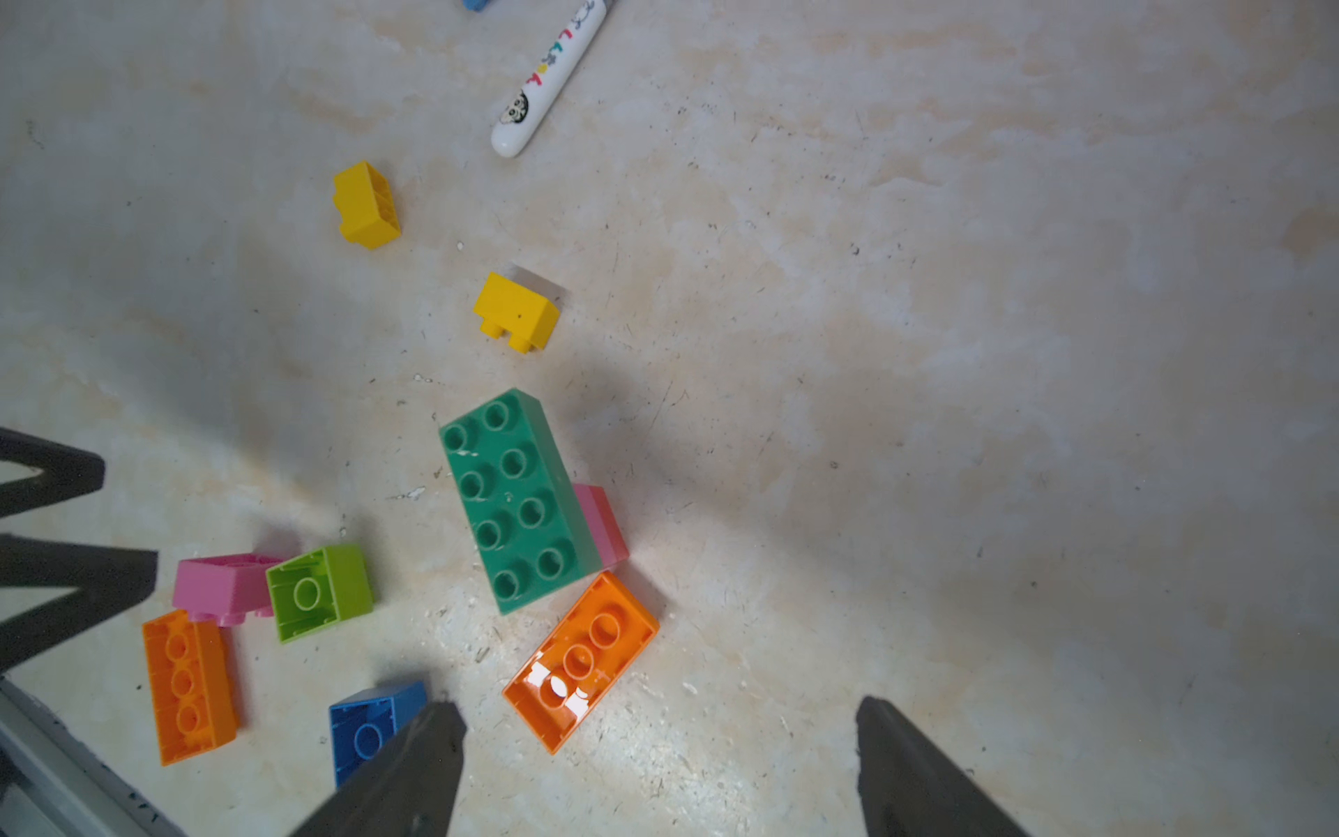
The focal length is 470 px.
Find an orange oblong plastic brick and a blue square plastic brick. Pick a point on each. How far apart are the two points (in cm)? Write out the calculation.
Orange oblong plastic brick: pixel (607, 629), depth ~ 19.2 cm
Blue square plastic brick: pixel (369, 716), depth ~ 20.2 cm
Gap across the image ~ 11.0 cm
Depth gap = 20.2 - 19.2 = 1.0 cm
Straight-line distance = sqrt(gap across the image**2 + depth gap**2) = sqrt(11.0**2 + 1.0**2) = 11.0 cm
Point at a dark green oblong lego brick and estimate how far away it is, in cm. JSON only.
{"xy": [518, 498], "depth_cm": 15.4}
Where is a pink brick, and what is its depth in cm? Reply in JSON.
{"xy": [220, 591], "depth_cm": 20.1}
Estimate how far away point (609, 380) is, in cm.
21.0
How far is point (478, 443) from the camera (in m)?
0.158
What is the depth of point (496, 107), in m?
0.234
